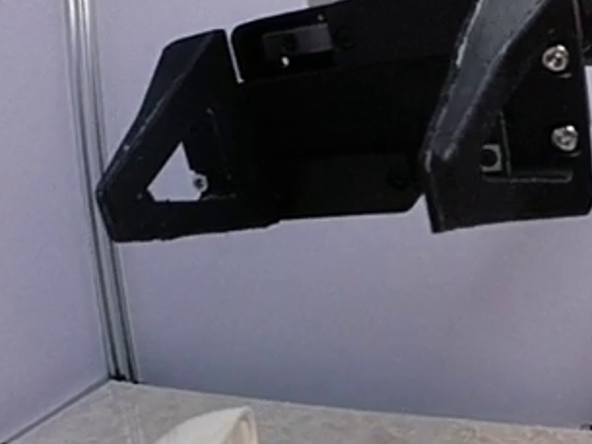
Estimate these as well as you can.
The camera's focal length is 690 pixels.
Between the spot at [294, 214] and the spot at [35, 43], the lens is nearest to the spot at [294, 214].
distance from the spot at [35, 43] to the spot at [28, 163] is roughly 16 centimeters
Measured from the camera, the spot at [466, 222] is 14 centimeters away.
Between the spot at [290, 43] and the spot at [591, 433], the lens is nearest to the spot at [290, 43].
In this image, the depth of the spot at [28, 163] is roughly 83 centimeters.
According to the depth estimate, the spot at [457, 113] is 13 centimeters from the camera.
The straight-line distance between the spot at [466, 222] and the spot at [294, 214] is 9 centimeters.
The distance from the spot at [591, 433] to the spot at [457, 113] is 61 centimeters.
